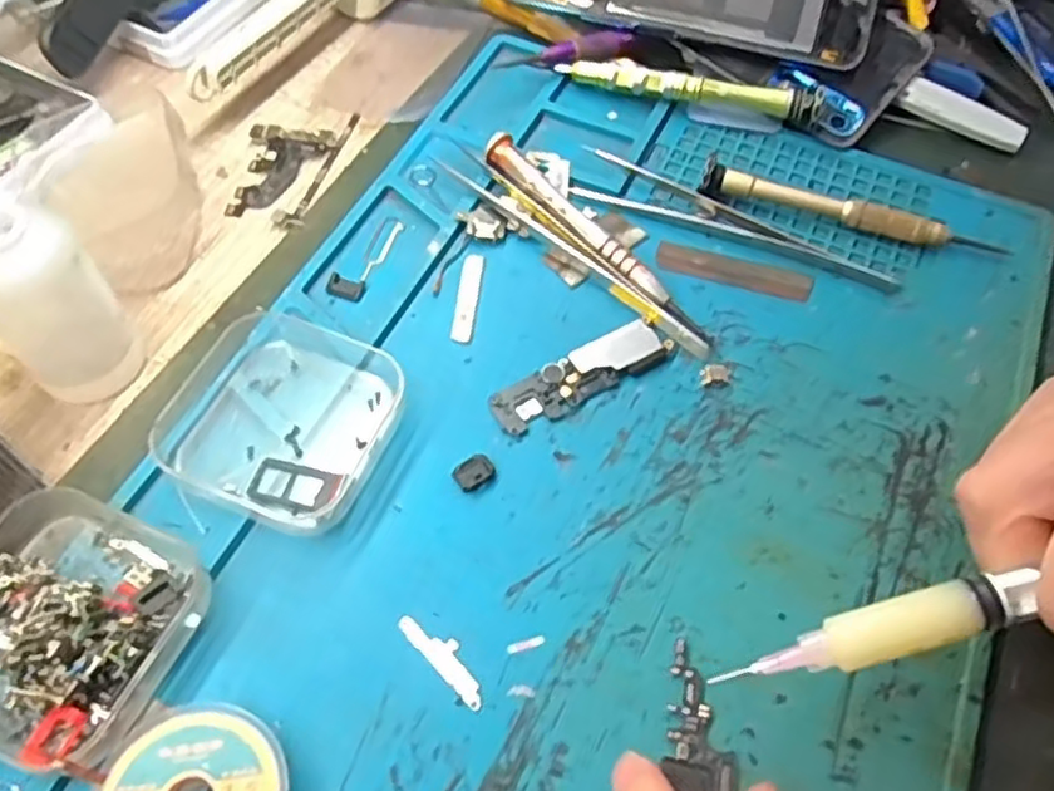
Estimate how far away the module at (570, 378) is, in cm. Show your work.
Edges: (497, 424), (660, 335)
True size ≈ 6.2 cm
Size in the image = √((660 - 497)² + (424 - 335)²) = 186 px
Focal length ≈ 800 px
Depth = focal length × true size / size in the image = 800 × 6.2 / 186 = 26.7 cm
